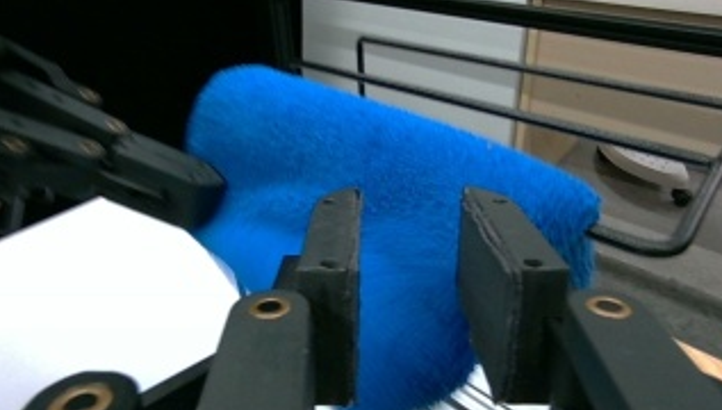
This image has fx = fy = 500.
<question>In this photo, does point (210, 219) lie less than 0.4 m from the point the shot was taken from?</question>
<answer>yes</answer>
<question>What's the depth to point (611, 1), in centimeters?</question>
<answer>Somewhere near 114.5 cm.</answer>
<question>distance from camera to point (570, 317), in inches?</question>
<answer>Its depth is about 2.6 in.</answer>
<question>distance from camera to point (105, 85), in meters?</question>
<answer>About 1.436 m from the camera.</answer>
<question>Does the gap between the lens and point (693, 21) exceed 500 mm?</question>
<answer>yes</answer>
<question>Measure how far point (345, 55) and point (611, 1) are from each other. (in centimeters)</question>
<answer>It's about 97.8 cm.</answer>
